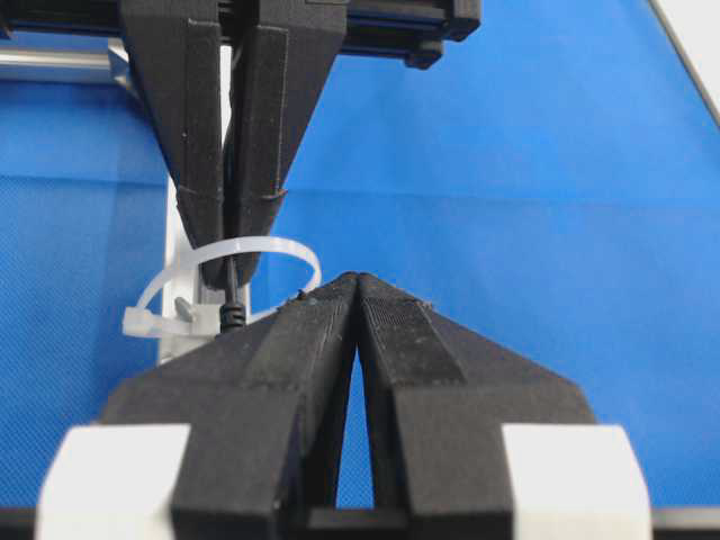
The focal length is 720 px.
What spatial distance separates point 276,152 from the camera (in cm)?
19.2

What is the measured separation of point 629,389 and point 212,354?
0.762 feet

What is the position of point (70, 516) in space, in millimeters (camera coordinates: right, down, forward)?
(-23, 21, 60)

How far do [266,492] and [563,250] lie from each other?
28.5 centimetres

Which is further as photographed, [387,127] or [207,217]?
[387,127]

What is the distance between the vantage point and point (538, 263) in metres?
0.318

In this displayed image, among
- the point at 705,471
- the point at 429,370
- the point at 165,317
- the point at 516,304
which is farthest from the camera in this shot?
the point at 516,304

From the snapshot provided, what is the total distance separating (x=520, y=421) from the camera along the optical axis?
0.229 ft

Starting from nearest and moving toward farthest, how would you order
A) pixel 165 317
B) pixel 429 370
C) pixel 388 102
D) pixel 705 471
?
pixel 429 370, pixel 165 317, pixel 705 471, pixel 388 102

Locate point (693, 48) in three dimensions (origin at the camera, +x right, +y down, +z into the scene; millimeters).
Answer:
(226, -141, 463)

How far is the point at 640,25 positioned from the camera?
473mm

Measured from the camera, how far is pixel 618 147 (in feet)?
1.258

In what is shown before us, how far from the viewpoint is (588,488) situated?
62 millimetres

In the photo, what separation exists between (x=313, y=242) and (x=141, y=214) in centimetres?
7.2

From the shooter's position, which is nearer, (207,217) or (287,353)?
(287,353)

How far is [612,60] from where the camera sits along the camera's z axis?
440 mm

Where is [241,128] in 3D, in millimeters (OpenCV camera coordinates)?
(-28, -36, 189)

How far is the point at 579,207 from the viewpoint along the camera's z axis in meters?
0.347

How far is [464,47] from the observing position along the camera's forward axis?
41.7 cm

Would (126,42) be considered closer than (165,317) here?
Yes

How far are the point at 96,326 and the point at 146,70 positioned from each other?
117 mm

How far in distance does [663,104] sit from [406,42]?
10.13 inches

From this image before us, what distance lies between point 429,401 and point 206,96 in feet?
0.423
